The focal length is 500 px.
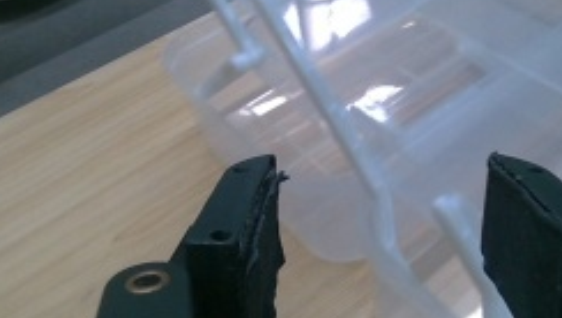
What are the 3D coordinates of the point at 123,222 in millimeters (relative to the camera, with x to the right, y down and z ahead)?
(-105, 43, 348)

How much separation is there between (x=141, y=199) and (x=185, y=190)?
3.1 cm

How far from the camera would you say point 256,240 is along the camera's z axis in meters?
0.082

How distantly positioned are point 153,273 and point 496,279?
64 millimetres

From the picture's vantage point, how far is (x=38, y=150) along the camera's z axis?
0.406 m

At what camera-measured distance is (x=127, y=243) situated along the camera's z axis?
337 mm

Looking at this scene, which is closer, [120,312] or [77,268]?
[120,312]

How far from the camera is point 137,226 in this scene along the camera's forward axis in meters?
0.344

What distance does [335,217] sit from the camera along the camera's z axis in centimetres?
31.6

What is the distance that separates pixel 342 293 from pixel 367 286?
0.015 m

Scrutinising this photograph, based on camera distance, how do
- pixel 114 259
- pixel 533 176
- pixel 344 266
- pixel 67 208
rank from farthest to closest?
1. pixel 67 208
2. pixel 114 259
3. pixel 344 266
4. pixel 533 176

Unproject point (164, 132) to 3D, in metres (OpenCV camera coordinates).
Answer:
(-0.089, -0.020, 0.399)

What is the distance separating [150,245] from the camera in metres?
0.332

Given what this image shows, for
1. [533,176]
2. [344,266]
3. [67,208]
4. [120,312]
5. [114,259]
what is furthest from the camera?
[67,208]

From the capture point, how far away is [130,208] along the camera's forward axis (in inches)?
13.96

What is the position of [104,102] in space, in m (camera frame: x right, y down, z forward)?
(-0.146, -0.047, 0.433)

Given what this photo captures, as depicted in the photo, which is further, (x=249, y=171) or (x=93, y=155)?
(x=93, y=155)

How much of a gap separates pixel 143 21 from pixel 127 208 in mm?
1334

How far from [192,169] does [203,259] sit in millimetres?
300

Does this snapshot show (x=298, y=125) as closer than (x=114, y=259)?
No

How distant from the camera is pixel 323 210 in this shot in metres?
0.321

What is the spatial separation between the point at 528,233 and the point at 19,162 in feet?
1.317

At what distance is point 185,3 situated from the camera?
5.290 ft
